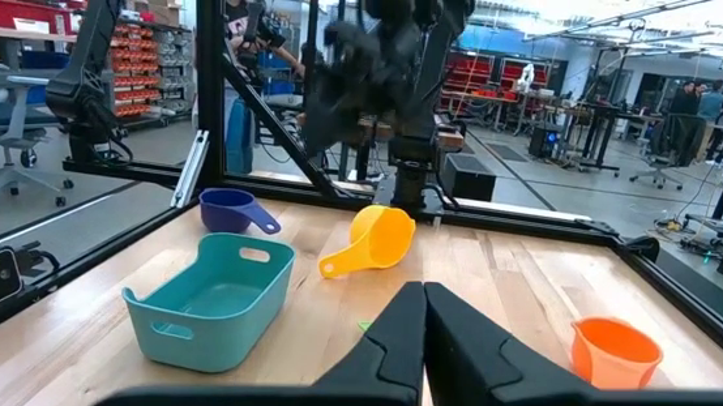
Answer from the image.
Forward distance along the gripper's axis, fingertips to the yellow cup, in centimetres?
The forward offset of the yellow cup from the gripper's fingertips along the approach axis is 39.8 centimetres.
How far do I shift left or right to line up with the yellow cup, in centimetres?
Lining my fingers up with the yellow cup takes a sideways move of 1.0 centimetres left.
